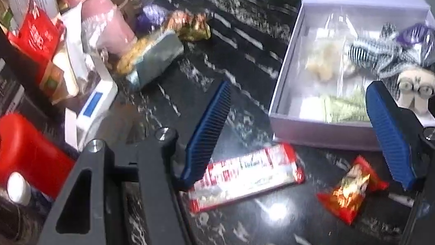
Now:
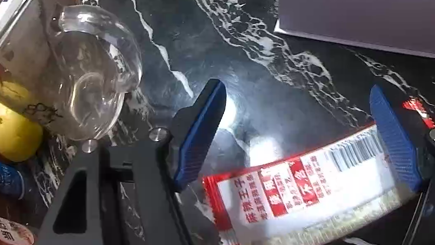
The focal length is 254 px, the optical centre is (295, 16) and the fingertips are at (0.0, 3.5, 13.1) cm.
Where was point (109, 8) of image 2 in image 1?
[162, 118]
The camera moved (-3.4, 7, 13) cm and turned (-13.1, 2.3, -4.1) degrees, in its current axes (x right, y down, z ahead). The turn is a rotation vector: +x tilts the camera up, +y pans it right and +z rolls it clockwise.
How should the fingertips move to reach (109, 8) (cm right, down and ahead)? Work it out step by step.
Same point in image 1: (162, 118)
Lens distortion: too large to triangulate
Depth ≈ 20.0 cm
Right of the camera ≈ -18.3 cm
Down from the camera ≈ -0.8 cm
From the fingertips = (right, down, depth) - fingertips = (-18.3, -0.8, 20.0) - (0.0, 3.5, 13.1) = (-18.3, -4.3, 6.9) cm
Between the fingers? no
